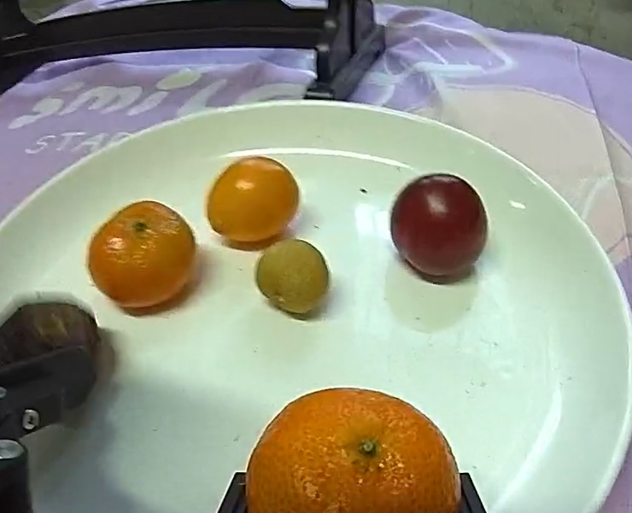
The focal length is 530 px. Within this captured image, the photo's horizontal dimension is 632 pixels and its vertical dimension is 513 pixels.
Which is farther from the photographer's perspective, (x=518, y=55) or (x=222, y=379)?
(x=518, y=55)

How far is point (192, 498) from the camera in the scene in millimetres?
143

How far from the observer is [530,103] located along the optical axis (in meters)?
0.30

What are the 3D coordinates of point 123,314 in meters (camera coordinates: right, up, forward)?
(-0.077, -0.021, 0.201)

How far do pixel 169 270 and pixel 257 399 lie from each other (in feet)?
0.19

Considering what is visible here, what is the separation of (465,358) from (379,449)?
0.10m

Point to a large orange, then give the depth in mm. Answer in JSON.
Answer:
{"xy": [354, 492], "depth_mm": 85}

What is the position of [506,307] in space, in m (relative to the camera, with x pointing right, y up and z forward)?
(0.073, -0.018, 0.192)

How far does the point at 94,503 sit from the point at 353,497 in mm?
103

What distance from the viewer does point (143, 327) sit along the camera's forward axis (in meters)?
0.20

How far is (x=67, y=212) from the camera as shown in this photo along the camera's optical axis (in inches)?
9.06

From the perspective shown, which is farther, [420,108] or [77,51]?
[77,51]

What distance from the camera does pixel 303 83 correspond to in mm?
349

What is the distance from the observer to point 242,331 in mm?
192

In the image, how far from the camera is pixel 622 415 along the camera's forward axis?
12.5cm

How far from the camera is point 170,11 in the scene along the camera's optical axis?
36.5cm

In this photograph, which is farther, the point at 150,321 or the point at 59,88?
the point at 59,88

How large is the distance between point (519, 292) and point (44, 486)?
187 mm
